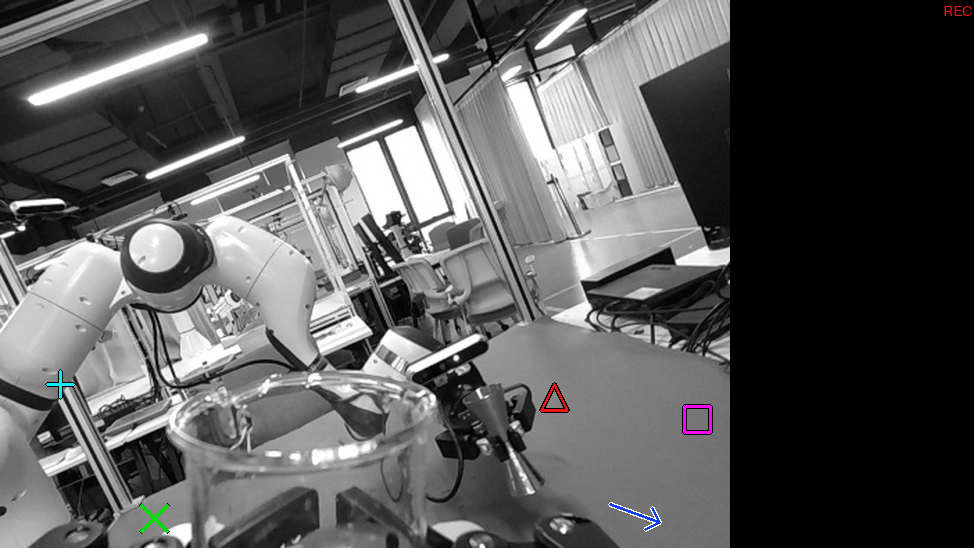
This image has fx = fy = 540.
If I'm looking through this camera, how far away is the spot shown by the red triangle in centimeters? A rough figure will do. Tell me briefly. I'd say 93 cm.
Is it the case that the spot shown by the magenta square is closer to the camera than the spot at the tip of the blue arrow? No.
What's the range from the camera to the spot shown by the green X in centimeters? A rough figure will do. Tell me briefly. 117 cm or so.
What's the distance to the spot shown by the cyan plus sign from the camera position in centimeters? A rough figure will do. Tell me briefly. Approximately 70 cm.
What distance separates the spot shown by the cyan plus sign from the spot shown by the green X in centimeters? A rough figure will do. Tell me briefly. roughly 62 cm
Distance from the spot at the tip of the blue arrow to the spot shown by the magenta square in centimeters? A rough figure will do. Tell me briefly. I'd say 21 cm.
